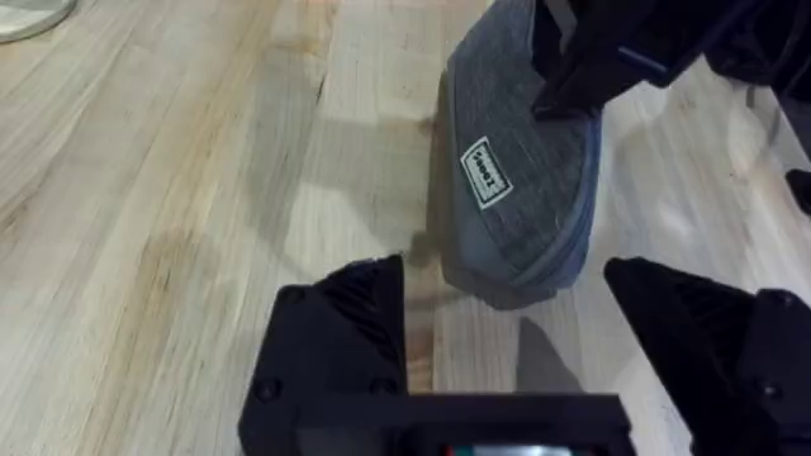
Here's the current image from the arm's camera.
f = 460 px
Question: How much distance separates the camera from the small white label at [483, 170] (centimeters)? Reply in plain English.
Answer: The z-distance from the camera to the small white label at [483, 170] is 25.0 centimeters.

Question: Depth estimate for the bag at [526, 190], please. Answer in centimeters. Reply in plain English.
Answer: Measured from the camera, the bag at [526, 190] is 23.0 centimeters away.

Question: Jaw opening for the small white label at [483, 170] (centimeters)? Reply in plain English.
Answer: Side to side, the width of the small white label at [483, 170] is about 1.7 centimeters.

